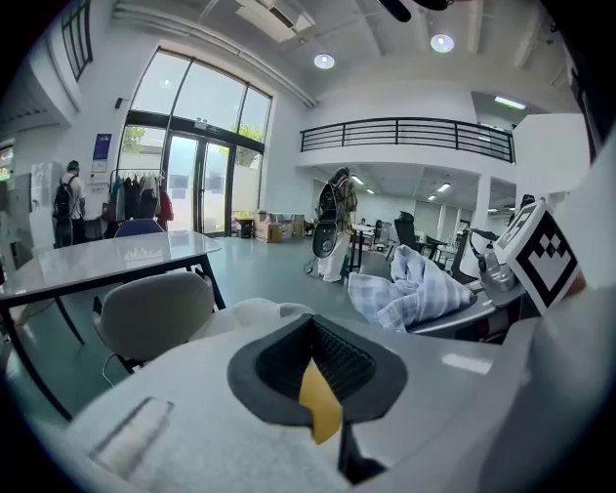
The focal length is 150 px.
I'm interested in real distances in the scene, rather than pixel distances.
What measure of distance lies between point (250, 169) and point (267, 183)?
615 mm

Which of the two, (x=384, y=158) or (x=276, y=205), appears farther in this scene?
(x=276, y=205)

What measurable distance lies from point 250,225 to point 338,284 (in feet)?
9.338

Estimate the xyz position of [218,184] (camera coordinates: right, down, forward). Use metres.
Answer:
(-2.129, -1.450, 3.017)

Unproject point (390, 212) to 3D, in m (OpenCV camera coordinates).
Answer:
(3.829, -1.567, 6.174)

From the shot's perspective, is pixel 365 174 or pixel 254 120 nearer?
pixel 254 120

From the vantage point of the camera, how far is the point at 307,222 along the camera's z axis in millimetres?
5457

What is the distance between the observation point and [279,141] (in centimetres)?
372.3

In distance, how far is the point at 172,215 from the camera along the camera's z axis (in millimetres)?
2063

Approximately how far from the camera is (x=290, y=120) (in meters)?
3.754

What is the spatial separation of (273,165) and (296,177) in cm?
97.8

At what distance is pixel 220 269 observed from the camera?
1.871 metres

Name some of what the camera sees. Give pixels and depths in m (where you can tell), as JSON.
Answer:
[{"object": "cloth", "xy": [410, 290]}, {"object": "cushion", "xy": [256, 310], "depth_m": 0.635}]

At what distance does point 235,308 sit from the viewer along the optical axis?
588mm

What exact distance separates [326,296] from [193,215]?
3168mm

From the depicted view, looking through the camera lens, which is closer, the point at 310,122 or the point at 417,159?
the point at 417,159

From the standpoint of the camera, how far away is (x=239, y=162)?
328.6 centimetres

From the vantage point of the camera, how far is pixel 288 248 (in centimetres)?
330.1
